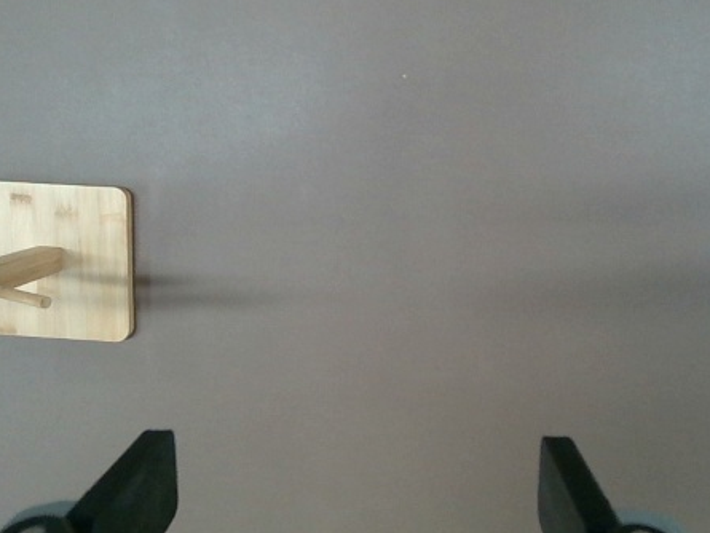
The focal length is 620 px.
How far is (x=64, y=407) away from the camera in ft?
2.265

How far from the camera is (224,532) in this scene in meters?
0.701

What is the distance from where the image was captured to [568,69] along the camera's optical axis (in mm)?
575

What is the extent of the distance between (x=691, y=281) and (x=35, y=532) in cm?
63.0

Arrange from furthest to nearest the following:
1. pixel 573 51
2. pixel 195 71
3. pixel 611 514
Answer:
pixel 195 71
pixel 573 51
pixel 611 514

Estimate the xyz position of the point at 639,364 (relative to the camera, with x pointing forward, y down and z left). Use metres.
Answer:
(0.622, 0.101, -0.293)

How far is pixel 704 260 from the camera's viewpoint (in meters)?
0.596

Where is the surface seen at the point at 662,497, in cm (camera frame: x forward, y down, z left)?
(64.5, 24.5, -32.8)

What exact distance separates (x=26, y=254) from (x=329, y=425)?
1.126ft

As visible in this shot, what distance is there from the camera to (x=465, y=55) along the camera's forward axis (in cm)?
58.1

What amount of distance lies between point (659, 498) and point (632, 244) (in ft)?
0.907

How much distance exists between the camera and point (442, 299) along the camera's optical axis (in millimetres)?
629

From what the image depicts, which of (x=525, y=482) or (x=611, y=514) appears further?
(x=525, y=482)

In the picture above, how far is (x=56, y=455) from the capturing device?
27.64 inches

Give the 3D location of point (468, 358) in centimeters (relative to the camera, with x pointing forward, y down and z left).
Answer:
(63.8, 9.4, -11.8)

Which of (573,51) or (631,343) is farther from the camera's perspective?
(631,343)

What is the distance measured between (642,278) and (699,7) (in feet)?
0.875

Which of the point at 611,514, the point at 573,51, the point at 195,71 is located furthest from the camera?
the point at 195,71

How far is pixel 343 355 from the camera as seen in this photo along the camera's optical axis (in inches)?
25.58

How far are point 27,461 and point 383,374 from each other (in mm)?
403

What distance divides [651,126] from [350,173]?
0.981 ft

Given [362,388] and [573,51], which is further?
[362,388]

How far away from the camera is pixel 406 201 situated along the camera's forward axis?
614 mm
